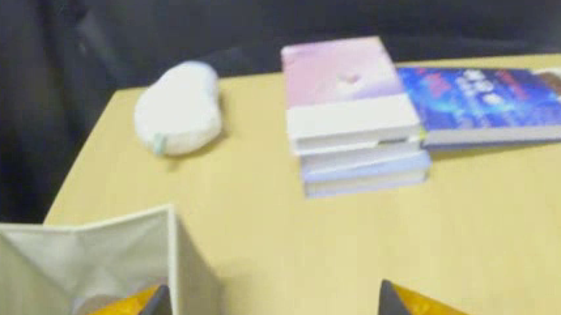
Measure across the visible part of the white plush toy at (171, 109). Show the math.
Physical span ≈ 12.5 cm
Edges: (134, 113), (218, 105)
Span in the image = √((218 − 134)² + (113 − 105)²) = 84 px
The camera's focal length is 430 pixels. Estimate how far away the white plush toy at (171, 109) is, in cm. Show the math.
Distance = focal length × physical span / span in the image = 430 × 12.5 / 84 = 64.0 cm
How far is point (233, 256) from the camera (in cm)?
47.2
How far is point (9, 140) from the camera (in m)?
0.666
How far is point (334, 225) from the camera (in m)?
0.495
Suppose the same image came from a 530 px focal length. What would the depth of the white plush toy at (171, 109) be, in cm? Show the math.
Distance = focal length × physical span / span in the image = 530 × 12.5 / 84 = 78.9 cm
